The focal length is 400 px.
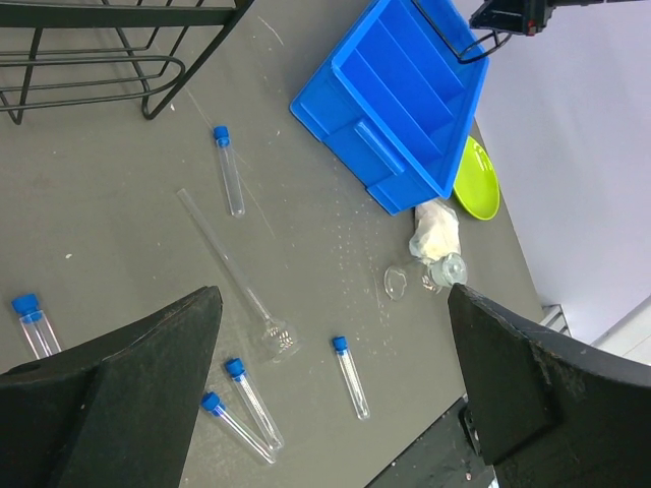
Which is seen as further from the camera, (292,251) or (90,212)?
(292,251)

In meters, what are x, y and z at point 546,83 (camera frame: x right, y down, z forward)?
(0.392, -0.292, 0.713)

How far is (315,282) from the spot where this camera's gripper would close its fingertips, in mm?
266

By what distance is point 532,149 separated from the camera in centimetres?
75.4

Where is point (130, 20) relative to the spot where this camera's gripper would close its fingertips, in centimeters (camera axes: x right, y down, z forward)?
(-9.9, -12.9, 4.4)

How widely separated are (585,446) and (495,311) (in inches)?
1.80

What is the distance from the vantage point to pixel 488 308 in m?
0.114

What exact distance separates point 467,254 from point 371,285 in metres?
0.223

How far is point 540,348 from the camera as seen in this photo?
0.279ft

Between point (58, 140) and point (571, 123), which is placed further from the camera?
point (571, 123)

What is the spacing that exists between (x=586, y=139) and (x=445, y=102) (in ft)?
0.920

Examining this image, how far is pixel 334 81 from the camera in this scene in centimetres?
39.7

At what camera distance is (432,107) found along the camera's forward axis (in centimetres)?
56.0

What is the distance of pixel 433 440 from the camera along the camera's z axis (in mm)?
465

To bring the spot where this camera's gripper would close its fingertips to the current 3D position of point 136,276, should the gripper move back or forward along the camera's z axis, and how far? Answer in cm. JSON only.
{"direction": "forward", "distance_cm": 15.5}

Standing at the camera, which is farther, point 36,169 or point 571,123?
point 571,123

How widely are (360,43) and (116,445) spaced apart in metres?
0.550

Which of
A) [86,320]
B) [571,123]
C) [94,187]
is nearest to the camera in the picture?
[86,320]

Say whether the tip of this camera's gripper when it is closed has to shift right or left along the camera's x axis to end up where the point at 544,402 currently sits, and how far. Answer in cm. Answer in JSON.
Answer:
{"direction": "right", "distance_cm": 4.3}

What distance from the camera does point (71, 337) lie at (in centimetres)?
26.8

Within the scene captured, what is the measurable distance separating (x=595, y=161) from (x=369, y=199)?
46.4cm

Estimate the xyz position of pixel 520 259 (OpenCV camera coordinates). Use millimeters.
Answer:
(349, 28, 727)

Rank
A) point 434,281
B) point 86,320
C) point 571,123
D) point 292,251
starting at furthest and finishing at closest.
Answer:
point 571,123
point 434,281
point 292,251
point 86,320

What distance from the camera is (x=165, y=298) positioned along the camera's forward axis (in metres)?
0.314

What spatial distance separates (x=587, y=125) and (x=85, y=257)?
0.772 metres

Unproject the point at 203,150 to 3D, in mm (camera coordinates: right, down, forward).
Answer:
(-118, -87, 368)

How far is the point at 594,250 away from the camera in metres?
0.719
